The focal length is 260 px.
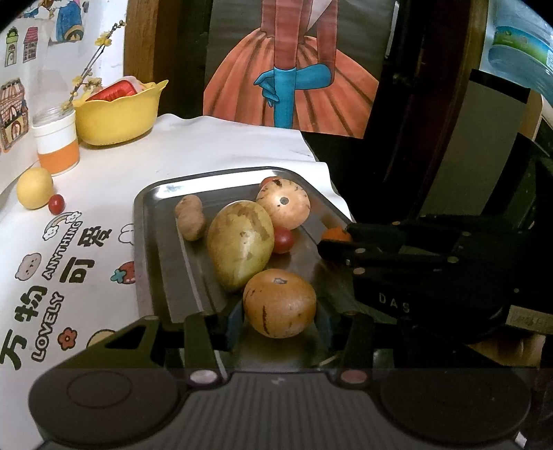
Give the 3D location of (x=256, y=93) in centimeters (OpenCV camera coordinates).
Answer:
(-7.4, -47.6, 73.2)

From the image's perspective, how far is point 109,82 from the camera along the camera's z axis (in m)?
0.433

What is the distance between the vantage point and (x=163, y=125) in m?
0.482

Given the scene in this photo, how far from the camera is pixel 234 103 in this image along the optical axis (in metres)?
0.742

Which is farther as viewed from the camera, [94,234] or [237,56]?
[237,56]

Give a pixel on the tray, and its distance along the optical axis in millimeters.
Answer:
[156,222], 243 millimeters

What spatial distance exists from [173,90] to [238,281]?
0.752m

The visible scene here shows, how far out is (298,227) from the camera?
0.860 ft

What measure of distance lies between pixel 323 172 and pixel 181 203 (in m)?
0.217

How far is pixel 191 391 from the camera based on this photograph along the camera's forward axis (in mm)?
52

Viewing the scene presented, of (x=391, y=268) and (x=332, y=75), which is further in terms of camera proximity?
(x=332, y=75)

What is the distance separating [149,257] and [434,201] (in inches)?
32.11

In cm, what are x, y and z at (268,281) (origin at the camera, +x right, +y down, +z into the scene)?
(-0.6, 2.3, 14.5)

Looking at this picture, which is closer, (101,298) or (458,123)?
(101,298)

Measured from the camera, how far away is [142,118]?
383 mm

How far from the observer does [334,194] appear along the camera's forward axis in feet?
1.106

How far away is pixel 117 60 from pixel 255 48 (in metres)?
0.417

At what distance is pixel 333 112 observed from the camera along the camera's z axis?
81.9cm
